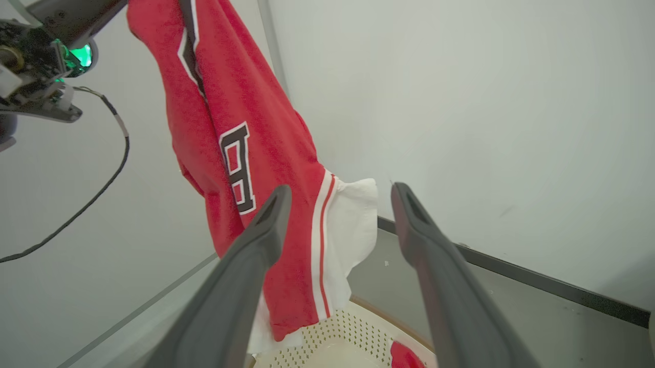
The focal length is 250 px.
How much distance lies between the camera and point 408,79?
20.67 inches

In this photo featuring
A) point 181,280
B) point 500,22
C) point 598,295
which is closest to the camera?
point 500,22

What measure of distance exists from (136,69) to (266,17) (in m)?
0.338

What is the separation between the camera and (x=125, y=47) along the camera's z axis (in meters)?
0.455

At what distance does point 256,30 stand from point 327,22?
0.184 m

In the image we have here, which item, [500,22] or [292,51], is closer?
[500,22]

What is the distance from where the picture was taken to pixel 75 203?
45.7cm

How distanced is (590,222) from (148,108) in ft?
2.798

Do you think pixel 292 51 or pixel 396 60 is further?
pixel 292 51

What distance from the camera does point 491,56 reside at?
41.6 centimetres

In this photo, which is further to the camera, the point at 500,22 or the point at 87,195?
the point at 87,195

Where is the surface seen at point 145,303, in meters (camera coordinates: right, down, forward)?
(-0.427, 0.286, 0.582)

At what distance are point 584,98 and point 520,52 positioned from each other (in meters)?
0.115

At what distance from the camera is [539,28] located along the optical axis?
0.360 meters

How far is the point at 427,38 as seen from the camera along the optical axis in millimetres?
466

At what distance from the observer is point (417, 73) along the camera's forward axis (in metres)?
0.506

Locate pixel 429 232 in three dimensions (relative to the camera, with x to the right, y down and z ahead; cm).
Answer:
(3.2, 1.6, 7.9)

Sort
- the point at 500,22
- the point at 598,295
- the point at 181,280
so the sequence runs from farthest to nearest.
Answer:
the point at 181,280, the point at 598,295, the point at 500,22

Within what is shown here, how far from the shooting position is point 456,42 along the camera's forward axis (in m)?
0.440

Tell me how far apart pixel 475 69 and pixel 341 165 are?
16.57 inches

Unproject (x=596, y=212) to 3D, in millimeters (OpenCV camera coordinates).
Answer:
(460, 52, 414)

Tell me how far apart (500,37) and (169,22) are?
47.2 centimetres

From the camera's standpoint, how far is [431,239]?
7.6 cm
